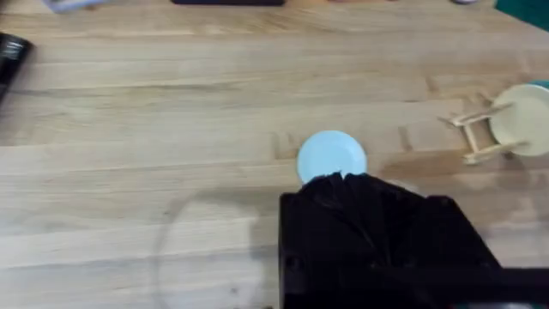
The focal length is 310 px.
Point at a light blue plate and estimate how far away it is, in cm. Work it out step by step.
Pixel: (332, 156)
Edge pixels: (296, 160), (363, 148)
Span in the image = sqrt((363 - 296)^2 + (160 - 148)^2) = 68 px
Physical span: about 11.5 cm
Distance from the camera = focal length * physical span / span in the image = 310 * 11.5 / 68 = 52.4 cm
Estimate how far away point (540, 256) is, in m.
0.529
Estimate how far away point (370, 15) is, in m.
0.578
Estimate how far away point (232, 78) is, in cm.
53.9
